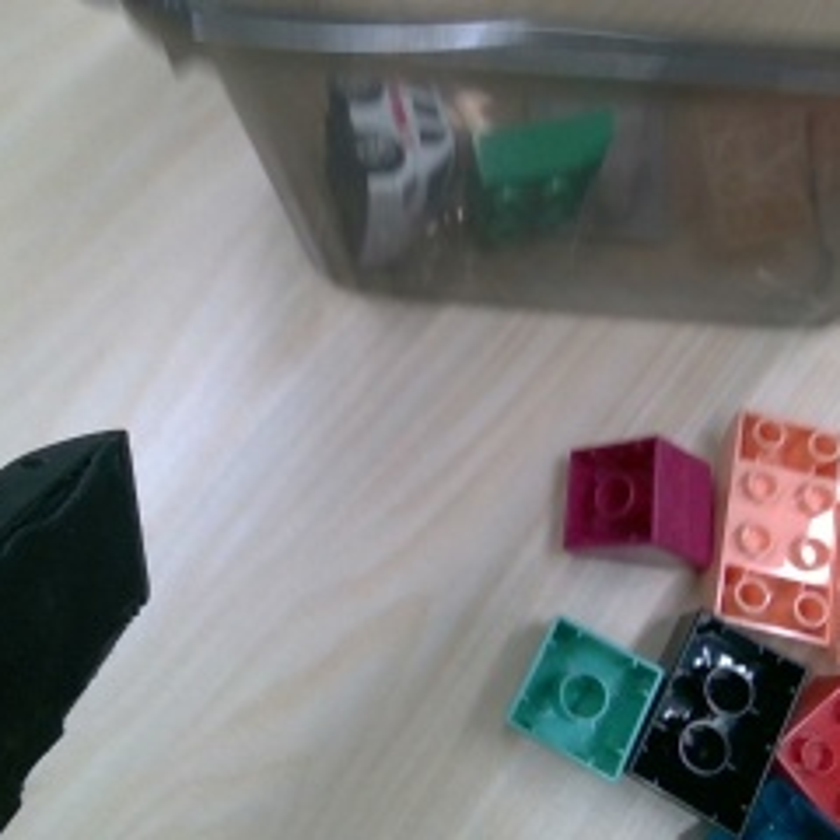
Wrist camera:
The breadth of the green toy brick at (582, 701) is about 1.3 inches.
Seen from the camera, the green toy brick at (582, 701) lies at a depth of 7.9 inches.
